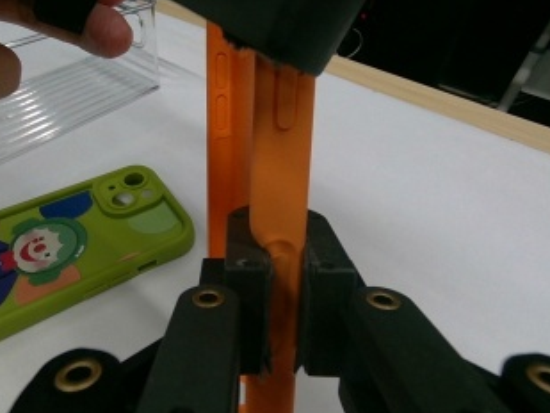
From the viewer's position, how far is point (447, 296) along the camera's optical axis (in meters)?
0.217

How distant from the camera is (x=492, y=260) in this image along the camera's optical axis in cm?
24.0

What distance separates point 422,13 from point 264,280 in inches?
60.07

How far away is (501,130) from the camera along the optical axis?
39.9 cm

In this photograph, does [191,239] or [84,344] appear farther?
[191,239]

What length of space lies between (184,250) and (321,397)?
10.0 centimetres

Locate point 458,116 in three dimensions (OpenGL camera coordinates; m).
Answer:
(0.183, 0.091, -0.410)

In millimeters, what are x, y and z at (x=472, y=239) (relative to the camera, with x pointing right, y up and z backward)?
(121, -20, -251)

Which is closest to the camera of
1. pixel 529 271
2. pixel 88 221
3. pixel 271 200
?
pixel 271 200

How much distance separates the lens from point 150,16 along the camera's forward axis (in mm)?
314

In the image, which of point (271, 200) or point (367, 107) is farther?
point (367, 107)

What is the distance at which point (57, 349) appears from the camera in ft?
0.546

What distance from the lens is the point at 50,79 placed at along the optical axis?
0.337 meters

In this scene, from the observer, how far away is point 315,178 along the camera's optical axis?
0.906ft

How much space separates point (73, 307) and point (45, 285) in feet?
0.057

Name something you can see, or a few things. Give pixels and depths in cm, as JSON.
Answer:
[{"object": "green phone case", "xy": [25, 262], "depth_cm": 18.3}]

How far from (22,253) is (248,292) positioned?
169mm

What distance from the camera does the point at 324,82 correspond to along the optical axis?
1.263ft
